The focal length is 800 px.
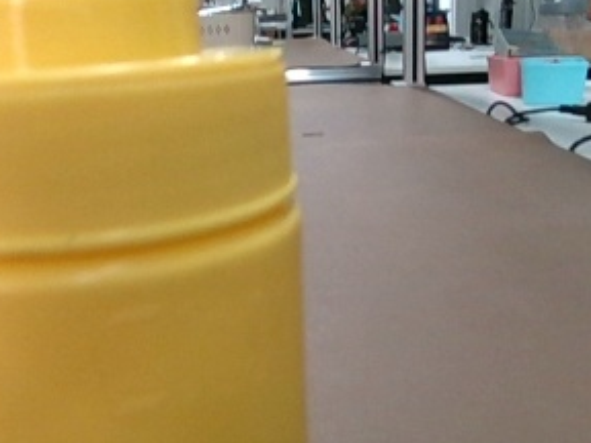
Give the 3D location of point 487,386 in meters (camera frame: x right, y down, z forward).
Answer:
(0.084, 0.073, 0.369)

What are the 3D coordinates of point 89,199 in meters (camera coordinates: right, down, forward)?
(-0.022, -0.002, 0.083)

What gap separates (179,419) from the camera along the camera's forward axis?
0.304 ft

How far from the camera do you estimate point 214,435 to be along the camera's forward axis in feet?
0.32

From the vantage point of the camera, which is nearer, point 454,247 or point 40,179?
point 40,179

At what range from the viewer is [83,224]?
0.274 ft

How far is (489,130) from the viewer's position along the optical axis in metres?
1.11

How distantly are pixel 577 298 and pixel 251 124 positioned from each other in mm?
421

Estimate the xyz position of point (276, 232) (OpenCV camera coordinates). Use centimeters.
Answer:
(-0.3, 0.1, 9.9)

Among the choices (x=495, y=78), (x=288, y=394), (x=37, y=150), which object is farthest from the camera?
(x=495, y=78)

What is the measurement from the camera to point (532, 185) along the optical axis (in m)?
0.76

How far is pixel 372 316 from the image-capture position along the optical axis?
450 millimetres

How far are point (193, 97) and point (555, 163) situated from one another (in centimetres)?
83.5

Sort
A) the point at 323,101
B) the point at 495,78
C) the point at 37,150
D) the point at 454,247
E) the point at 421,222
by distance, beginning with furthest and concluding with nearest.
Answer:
1. the point at 495,78
2. the point at 323,101
3. the point at 421,222
4. the point at 454,247
5. the point at 37,150

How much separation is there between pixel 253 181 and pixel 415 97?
1452 millimetres

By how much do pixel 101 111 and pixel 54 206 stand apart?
11 millimetres

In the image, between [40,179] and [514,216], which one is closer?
[40,179]

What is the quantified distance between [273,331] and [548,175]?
756 mm

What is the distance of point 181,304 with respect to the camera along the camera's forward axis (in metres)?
0.09

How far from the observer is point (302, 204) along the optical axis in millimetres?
718

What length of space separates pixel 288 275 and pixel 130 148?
2.9 cm

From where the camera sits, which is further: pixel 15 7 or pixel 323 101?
pixel 323 101

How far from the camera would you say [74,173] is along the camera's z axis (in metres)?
0.08
